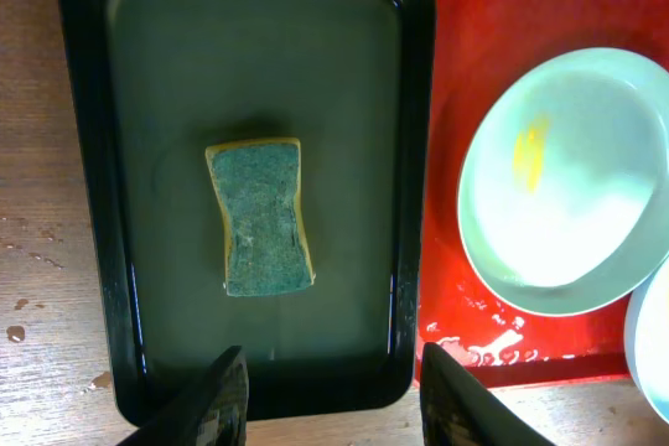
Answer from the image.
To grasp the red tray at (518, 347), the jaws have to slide right.
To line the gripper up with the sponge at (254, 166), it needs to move forty-seven millimetres left.
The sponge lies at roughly two hundred thirty-three millimetres from the camera.
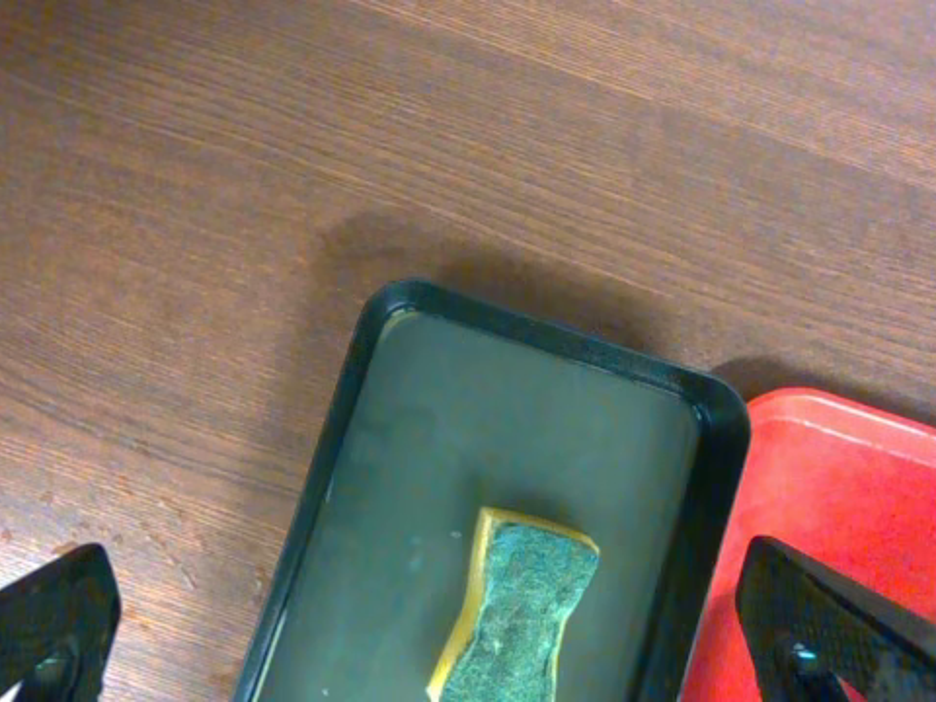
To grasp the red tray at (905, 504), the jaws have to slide right.
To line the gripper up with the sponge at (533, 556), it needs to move forty-seven millimetres right.
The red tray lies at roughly three hundred thirty millimetres from the camera.
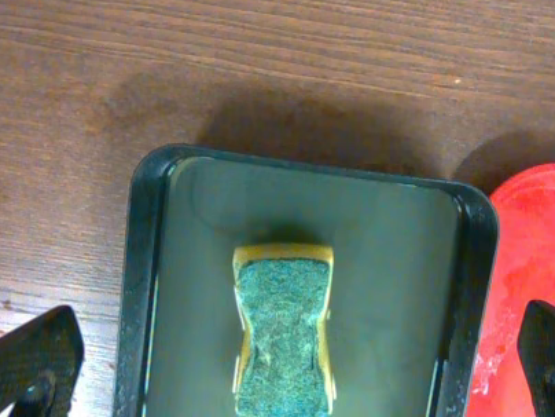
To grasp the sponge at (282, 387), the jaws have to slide left.
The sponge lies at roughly two hundred forty-four millimetres from the camera.
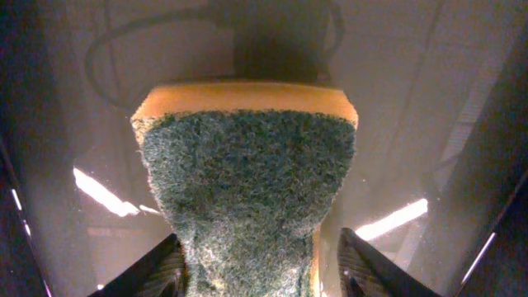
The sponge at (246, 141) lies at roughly sixty-two millimetres from the camera.
